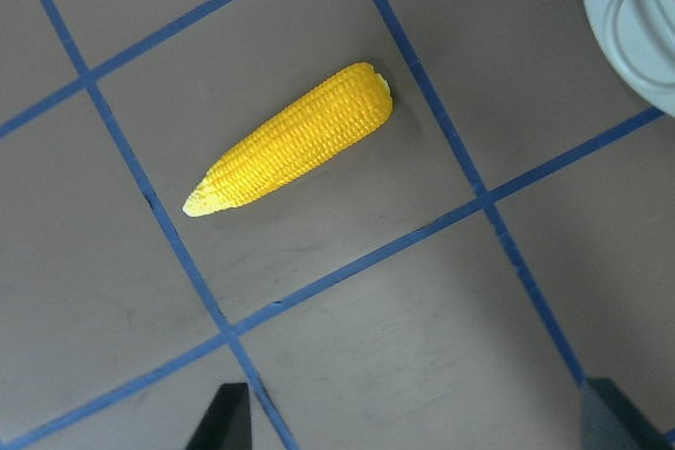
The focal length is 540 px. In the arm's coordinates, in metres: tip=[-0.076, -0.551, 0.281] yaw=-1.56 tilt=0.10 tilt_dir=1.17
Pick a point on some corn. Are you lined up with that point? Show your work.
Corn: at (343, 109)
Going straight down, the gripper lands at: (414, 246)
Gap right in the image ≈ -0.049 m
Gap up in the image ≈ 0.107 m
Image right, in the arm's axes = (cos(yaw), sin(yaw)) = (cos(-1.56), sin(-1.56)) = (0.011, -1.000)
Image up, in the arm's axes = (-sin(yaw), cos(yaw)) = (1.000, 0.011)
Move = gap right × image right + gap up × image up = -0.049 × (0.011, -1.000) + 0.107 × (1.000, 0.011) = (0.106, 0.050) m
Target = tip + move = (-0.076, -0.551) + (0.106, 0.050) = (0.030, -0.501) m
Distance to move = √(0.106² + 0.050²) = 0.117 m
Lined up (within 0.02 m)? 0.117 ≥ 0.02, so no
